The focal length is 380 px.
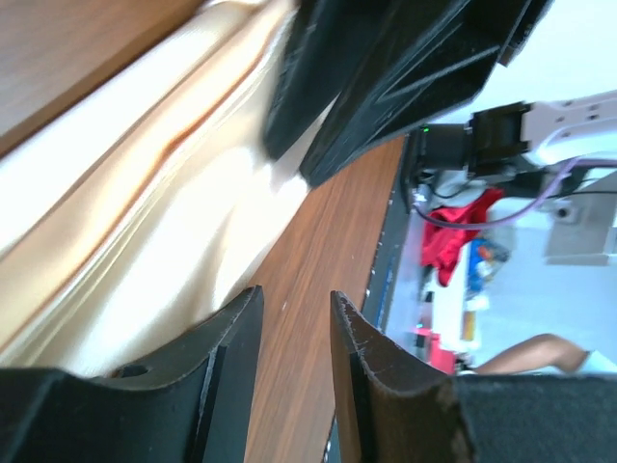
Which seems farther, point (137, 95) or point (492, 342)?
point (492, 342)

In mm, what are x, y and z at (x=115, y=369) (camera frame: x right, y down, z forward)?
(-47, 32, 87)

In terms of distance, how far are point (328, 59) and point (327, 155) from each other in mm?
37

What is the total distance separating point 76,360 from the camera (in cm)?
7.9

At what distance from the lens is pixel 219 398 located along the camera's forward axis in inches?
3.07

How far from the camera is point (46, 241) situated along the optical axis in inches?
2.85

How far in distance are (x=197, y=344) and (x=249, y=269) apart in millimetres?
57

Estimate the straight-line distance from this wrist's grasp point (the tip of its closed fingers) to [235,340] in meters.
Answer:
0.055

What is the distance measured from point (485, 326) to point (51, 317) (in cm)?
298.9

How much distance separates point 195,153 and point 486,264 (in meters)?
3.101

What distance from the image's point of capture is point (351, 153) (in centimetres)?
13.4

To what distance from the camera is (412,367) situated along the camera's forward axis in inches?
2.93

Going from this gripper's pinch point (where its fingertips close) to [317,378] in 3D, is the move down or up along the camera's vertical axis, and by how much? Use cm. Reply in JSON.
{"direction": "down", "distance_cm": 7.0}

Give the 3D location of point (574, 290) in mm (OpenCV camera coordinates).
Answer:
(1865, 404, 2673)

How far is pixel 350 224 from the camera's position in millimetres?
281

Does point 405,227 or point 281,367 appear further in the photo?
point 405,227

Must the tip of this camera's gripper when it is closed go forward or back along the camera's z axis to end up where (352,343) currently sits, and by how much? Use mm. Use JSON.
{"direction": "back", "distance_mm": 59}

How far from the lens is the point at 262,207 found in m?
0.142

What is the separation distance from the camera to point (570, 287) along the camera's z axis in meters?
2.686

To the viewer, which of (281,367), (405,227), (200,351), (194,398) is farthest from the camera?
(405,227)

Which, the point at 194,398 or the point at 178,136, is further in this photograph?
the point at 178,136

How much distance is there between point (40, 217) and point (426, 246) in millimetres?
769

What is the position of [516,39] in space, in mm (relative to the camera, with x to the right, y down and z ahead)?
(74, -72, 137)

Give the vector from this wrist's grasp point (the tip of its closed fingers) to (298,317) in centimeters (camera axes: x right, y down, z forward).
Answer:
(-0.1, 2.1, 5.5)

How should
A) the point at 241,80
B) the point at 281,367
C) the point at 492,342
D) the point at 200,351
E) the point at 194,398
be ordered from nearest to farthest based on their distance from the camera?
the point at 194,398 < the point at 200,351 < the point at 241,80 < the point at 281,367 < the point at 492,342

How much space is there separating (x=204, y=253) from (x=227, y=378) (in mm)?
42

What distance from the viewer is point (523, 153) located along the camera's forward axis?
424 millimetres
